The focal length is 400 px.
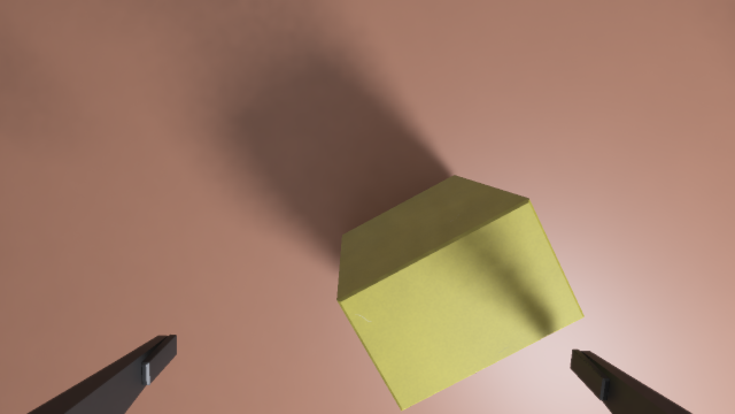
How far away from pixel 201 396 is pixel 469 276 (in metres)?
0.16

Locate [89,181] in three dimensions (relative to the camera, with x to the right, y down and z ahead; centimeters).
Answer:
(-12.7, -1.2, 18.5)

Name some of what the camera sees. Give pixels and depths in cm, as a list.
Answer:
- box (450, 285): 11.3 cm

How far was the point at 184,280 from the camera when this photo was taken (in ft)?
0.64

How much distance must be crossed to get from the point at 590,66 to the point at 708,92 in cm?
5.9

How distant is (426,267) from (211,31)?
0.14m

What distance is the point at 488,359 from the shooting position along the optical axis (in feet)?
0.39

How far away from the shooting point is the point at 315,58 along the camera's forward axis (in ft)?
0.59

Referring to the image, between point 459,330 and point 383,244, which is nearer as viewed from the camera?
point 459,330

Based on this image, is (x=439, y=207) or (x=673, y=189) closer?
(x=439, y=207)

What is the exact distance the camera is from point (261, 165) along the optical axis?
187mm

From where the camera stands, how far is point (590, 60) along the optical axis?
7.33 inches

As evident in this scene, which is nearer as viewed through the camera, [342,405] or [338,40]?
[338,40]

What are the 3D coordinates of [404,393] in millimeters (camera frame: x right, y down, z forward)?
(11, 54, 118)

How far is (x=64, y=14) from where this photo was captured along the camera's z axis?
0.17m

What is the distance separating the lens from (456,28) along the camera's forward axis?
0.18 meters

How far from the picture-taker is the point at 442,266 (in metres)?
0.11

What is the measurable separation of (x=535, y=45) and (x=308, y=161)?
11.7 cm
